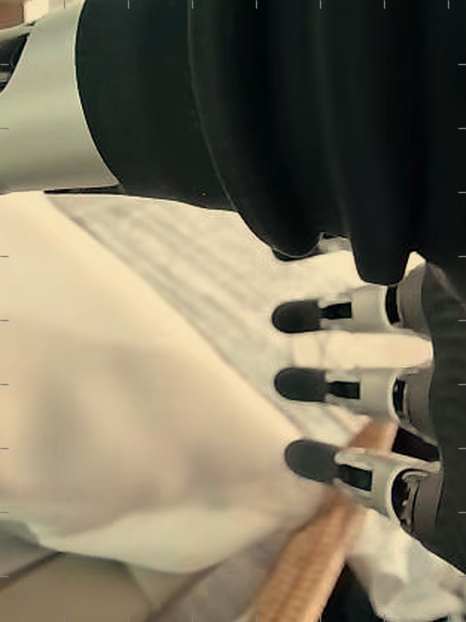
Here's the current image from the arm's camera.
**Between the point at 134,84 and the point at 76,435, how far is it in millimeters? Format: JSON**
{"result_mm": 214}

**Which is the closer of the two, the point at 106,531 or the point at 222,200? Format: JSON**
{"result": "point at 222,200"}

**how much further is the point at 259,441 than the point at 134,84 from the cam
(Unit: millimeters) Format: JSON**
{"result_mm": 300}

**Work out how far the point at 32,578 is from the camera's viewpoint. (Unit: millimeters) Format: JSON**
{"result_mm": 251}

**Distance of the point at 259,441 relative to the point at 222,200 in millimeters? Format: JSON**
{"result_mm": 314}

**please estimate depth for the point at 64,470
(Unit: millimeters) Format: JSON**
{"result_mm": 236}

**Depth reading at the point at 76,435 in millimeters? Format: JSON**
{"result_mm": 239}

